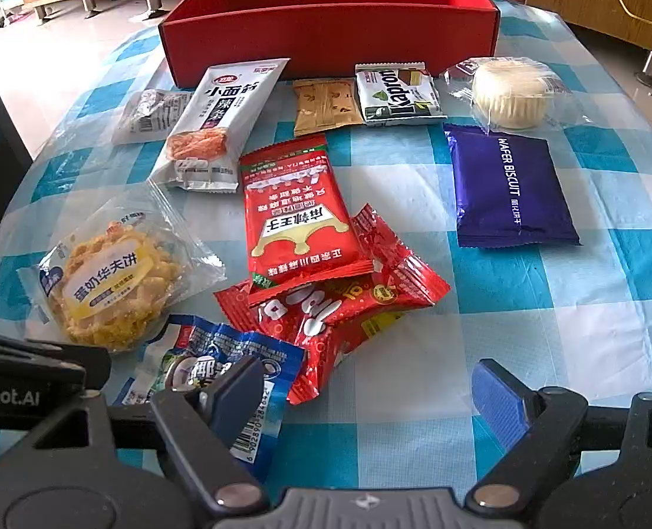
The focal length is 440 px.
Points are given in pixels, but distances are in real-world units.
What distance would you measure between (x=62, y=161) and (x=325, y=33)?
0.827 ft

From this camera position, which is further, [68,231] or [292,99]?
[292,99]

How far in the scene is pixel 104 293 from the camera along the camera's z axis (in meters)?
0.218

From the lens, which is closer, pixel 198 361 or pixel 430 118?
pixel 198 361

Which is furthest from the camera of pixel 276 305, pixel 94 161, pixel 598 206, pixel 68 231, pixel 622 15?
pixel 622 15

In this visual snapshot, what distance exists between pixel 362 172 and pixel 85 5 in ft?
5.461

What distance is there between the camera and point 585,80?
34.4 centimetres

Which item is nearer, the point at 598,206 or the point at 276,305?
the point at 276,305

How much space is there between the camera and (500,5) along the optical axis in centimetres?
44.9

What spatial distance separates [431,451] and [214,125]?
0.798 ft

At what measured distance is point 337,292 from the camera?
21.1cm

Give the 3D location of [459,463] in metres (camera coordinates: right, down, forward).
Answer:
(0.061, 0.094, 0.185)

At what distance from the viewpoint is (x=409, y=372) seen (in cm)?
21.2

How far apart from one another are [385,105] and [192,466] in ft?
0.928

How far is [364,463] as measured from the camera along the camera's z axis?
19.0cm

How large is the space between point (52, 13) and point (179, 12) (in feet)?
5.914

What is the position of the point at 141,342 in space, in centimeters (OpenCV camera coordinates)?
(-10.2, 4.2, 22.4)

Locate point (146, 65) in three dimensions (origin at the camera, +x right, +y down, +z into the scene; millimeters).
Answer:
(-197, -212, 411)

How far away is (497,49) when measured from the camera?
0.378m

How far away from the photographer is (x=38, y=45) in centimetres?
125.7

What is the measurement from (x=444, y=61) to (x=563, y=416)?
329 mm

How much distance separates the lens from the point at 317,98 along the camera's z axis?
316 mm

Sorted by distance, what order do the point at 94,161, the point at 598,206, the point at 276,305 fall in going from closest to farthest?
the point at 276,305 < the point at 598,206 < the point at 94,161
